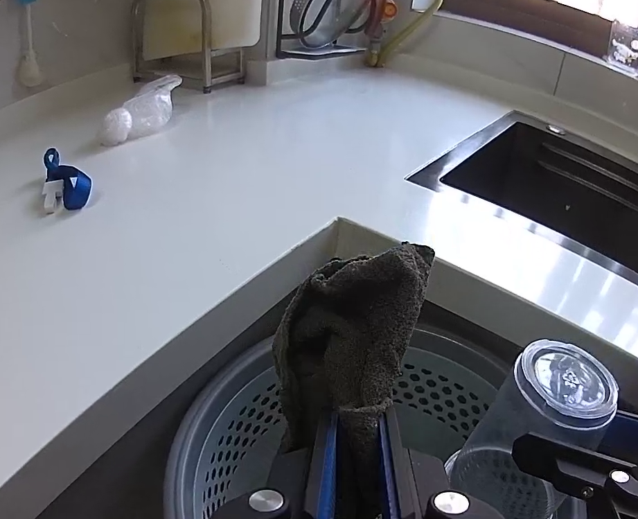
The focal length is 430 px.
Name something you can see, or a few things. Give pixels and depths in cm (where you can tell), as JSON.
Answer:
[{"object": "crumpled clear bag", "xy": [140, 116]}, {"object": "round perforated trash basket", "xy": [233, 432], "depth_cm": 28.7}, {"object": "dark sink", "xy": [600, 210], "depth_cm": 58.5}, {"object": "dark grey rag", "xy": [351, 341], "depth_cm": 12.0}, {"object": "cup", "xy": [538, 425], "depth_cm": 13.8}, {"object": "white counter", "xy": [12, 300], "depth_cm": 22.6}]

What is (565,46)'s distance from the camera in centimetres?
66.4

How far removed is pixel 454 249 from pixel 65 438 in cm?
26.6

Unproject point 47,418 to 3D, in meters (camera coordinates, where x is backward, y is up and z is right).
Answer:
(-0.163, -0.070, -0.133)

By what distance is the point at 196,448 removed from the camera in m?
0.24

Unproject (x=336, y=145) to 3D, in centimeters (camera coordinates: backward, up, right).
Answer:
(-43.0, 11.8, 1.6)

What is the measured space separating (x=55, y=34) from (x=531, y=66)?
0.82m

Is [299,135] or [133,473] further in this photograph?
[299,135]

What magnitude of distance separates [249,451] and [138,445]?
0.12 metres

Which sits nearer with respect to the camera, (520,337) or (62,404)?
(62,404)

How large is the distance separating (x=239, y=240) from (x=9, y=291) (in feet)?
0.55

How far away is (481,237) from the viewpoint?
30.5 cm

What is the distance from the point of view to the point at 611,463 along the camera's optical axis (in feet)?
0.37

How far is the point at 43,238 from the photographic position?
0.28 metres

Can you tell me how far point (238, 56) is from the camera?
0.62 metres

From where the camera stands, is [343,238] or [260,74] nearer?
[343,238]

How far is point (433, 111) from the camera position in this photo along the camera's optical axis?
575mm

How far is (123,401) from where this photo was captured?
19.3cm
